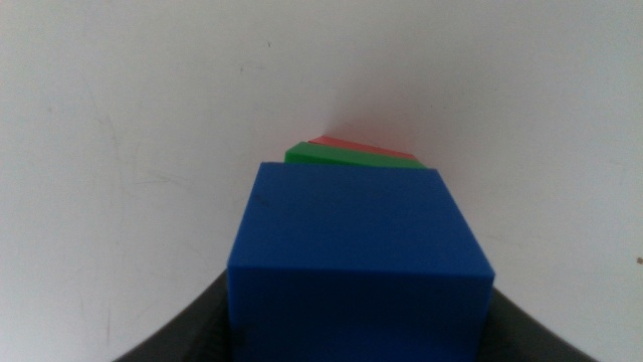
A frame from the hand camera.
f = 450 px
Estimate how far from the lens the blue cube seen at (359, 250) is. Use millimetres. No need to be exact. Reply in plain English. Somewhere near 89 millimeters.
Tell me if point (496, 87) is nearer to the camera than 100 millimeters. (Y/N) N.
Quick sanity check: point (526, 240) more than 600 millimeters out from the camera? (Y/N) N.
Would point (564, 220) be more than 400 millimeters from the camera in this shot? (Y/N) N.
